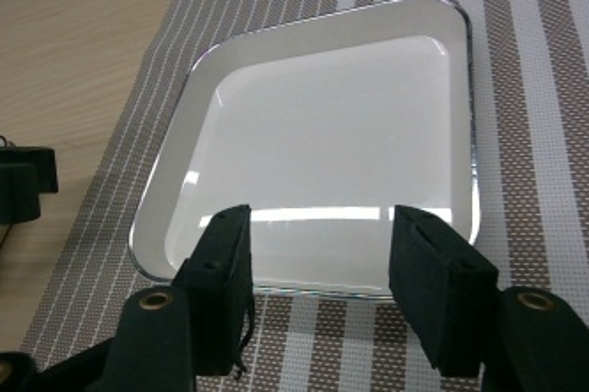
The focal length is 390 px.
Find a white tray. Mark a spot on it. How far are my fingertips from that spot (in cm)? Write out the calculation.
Where the fingertips would meet: pixel (318, 232), depth: about 11.2 cm
White tray: pixel (321, 135), depth: about 19.3 cm
Ahead = object depth - fingertip depth = 19.3 - 11.2 = 8.1 cm
Right of the fingertips: about 0.8 cm
Down from the fingertips: about -4.4 cm
Distance = sqrt(ahead^2 + right^2 + down^2) = sqrt(8.1^2 + 0.8^2 + (-4.4)^2) = 9.3 cm
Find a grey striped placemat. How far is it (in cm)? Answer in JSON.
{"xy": [568, 67], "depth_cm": 16.0}
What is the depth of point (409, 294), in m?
0.082
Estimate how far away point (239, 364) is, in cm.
15.4
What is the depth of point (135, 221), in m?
0.190
